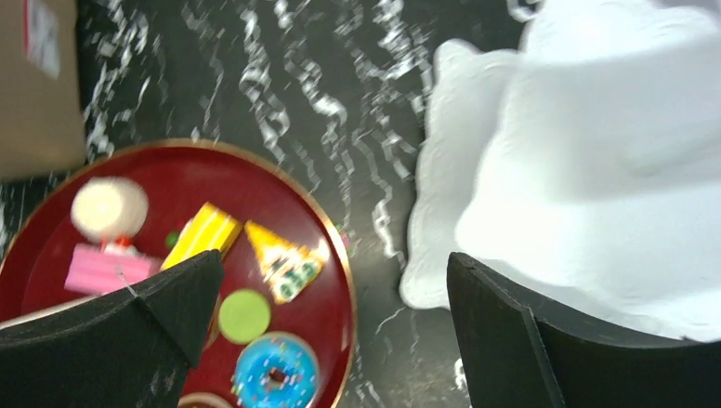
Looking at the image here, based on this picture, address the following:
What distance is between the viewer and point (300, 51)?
39.6 centimetres

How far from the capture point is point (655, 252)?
24.3cm

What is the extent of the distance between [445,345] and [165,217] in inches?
10.88

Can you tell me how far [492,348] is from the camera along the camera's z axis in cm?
10.3

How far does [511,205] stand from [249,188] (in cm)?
23.0

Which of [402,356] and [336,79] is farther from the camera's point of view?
[336,79]

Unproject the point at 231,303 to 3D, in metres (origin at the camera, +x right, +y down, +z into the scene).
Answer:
(-0.111, 0.085, 0.341)

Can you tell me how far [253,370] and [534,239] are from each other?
0.751ft

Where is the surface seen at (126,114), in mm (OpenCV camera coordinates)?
(-222, -85, 376)

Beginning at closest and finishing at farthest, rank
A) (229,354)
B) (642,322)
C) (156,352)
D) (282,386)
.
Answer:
1. (156,352)
2. (642,322)
3. (282,386)
4. (229,354)

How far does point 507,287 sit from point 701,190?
0.223m

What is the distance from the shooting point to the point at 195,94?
0.383 meters

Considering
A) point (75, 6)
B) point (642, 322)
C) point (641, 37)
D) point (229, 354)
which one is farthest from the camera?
point (75, 6)

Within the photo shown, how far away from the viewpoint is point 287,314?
350 millimetres

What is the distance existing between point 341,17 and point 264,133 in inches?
5.56

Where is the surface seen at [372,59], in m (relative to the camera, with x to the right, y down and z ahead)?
(0.011, -0.141, 0.399)

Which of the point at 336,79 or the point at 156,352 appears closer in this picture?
the point at 156,352

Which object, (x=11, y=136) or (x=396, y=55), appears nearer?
(x=11, y=136)

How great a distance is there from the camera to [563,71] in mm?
253

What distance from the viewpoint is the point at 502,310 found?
9.8cm

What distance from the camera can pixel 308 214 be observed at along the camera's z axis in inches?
14.30

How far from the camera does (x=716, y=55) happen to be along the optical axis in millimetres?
253

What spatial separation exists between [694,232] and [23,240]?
0.495 m
